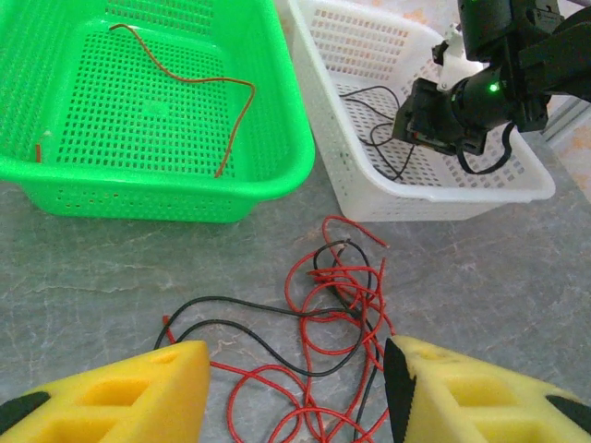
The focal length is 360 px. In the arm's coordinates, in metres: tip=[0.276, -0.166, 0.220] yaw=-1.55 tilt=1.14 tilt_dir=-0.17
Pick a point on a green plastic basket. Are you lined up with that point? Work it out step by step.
Green plastic basket: pixel (134, 142)
Going straight down, the gripper lands: below the picture
Gap right in the picture ≈ -0.101 m
Gap up in the picture ≈ 0.263 m
Picture right, in the arm's axes = (cos(yaw), sin(yaw)) = (cos(-1.55), sin(-1.55)) = (0.021, -1.000)
Picture up, in the arm's axes = (-sin(yaw), cos(yaw)) = (1.000, 0.021)
Move = gap right * picture right + gap up * picture up = -0.101 * (0.021, -1.000) + 0.263 * (1.000, 0.021) = (0.261, 0.107) m
New position = tip + move = (0.276, -0.166) + (0.261, 0.107) = (0.537, -0.059) m
Length of the move = sqrt(0.261^2 + 0.107^2) = 0.282 m
Lined up (within 0.02 m)? 0.282 >= 0.02, so no
